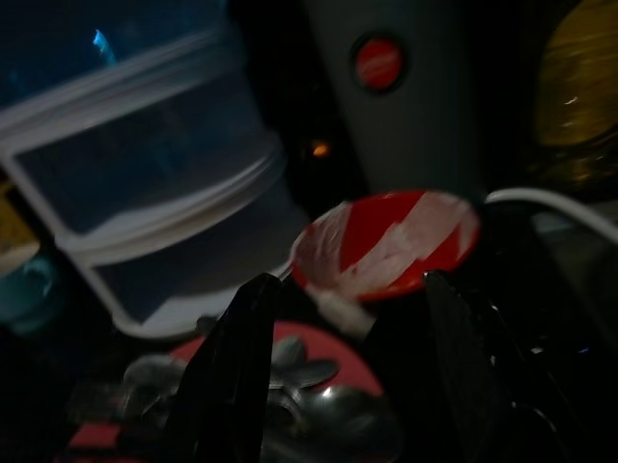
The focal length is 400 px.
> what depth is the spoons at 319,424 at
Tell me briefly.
About 21.1 centimeters.
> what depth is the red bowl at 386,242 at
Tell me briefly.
About 32.8 centimeters.
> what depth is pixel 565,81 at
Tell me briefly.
About 34.9 centimeters.
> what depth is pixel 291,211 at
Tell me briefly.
About 45.9 centimeters.
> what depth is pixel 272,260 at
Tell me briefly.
About 38.8 centimeters.
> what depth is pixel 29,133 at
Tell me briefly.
About 26.9 centimeters.
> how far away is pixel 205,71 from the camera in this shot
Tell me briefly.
Close to 29.7 centimeters.
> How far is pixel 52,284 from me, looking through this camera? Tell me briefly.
Depth: 44.4 centimeters.
